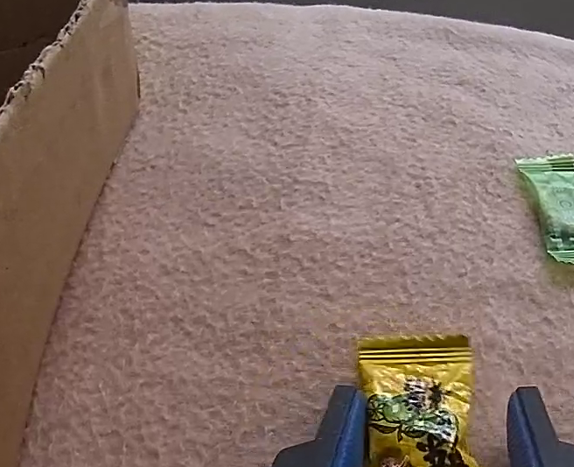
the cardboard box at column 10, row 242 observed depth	10.9 centimetres
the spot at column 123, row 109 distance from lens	17.9 centimetres
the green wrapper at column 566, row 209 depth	15.3 centimetres
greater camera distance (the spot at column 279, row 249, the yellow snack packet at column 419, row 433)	the spot at column 279, row 249
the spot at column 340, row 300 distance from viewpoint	14.2 centimetres
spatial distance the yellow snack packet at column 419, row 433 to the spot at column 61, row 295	10.5 centimetres
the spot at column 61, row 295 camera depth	14.7 centimetres
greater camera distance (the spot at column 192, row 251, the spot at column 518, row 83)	the spot at column 518, row 83
